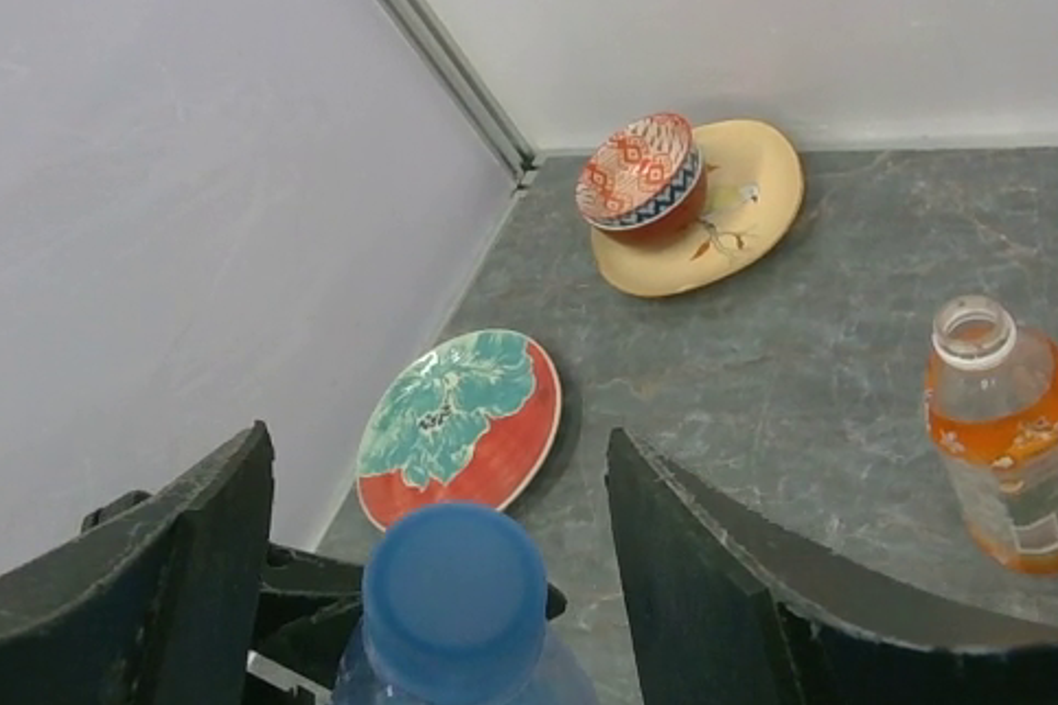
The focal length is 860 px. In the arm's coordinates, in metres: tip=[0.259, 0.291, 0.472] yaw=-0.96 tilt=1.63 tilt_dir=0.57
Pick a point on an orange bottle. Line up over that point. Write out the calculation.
Orange bottle: pixel (1002, 438)
Going straight down, the gripper lands: below the picture
Offset right in the picture ≈ 0.106 m
Offset up in the picture ≈ 0.139 m
Picture right, in the arm's axes = (cos(yaw), sin(yaw)) = (cos(-0.96), sin(-0.96)) = (0.574, -0.819)
Picture up, in the arm's axes = (-sin(yaw), cos(yaw)) = (0.819, 0.574)
Move = offset right · picture right + offset up · picture up = 0.106 · (0.574, -0.819) + 0.139 · (0.819, 0.574) = (0.175, -0.007) m
Goal = tip + move = (0.259, 0.291) + (0.175, -0.007) = (0.434, 0.284) m
Distance to move = √(0.175² + (-0.007)²) = 0.175 m
Lined up before moving (within 0.02 m)? 0.175 ≥ 0.02, so no
